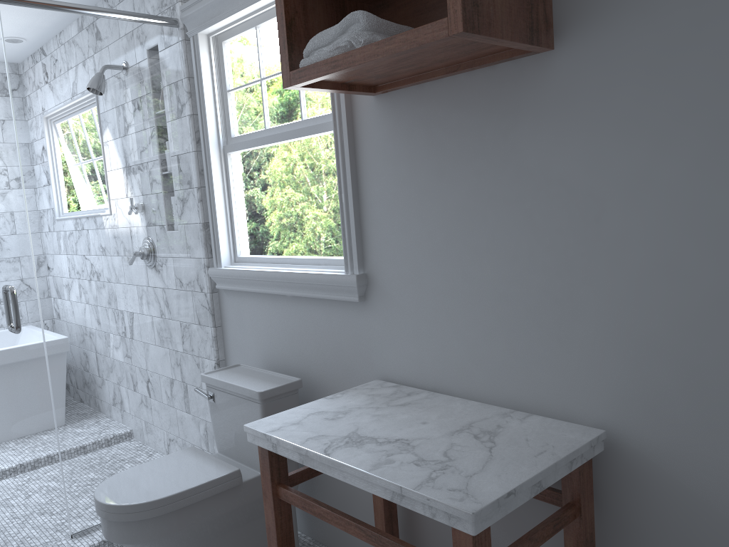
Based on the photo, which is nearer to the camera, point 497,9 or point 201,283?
point 497,9

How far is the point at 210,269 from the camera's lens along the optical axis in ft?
9.41

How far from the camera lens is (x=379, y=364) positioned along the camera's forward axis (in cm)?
218

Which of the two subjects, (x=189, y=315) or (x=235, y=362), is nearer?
(x=235, y=362)

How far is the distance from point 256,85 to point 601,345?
1408cm

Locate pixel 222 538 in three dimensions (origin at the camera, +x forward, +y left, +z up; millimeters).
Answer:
(2292, 516, -963)

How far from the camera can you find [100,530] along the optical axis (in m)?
2.62

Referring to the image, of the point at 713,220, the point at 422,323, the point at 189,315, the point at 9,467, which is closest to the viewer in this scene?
the point at 713,220

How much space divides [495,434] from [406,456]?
0.83 ft

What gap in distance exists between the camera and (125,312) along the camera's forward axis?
5606 millimetres

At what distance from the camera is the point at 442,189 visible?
1871mm

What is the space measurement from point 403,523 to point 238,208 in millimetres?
3858

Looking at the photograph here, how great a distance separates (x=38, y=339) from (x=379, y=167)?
4.81m

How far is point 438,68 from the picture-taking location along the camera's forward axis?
5.82ft

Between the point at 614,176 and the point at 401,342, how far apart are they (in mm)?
885

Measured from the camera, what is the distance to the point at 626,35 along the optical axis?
1.42 m

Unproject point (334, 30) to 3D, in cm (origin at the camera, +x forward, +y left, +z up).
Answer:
(164, 8, 63)

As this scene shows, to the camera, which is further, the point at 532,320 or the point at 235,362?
the point at 235,362

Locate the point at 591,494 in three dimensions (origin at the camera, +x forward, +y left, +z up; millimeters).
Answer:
(1585, -571, -555)

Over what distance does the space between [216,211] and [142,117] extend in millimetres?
3878

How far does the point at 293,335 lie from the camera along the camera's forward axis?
2.54 meters

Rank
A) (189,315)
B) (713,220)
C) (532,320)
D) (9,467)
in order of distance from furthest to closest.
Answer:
(189,315) → (9,467) → (532,320) → (713,220)

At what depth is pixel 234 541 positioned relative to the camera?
2.33m
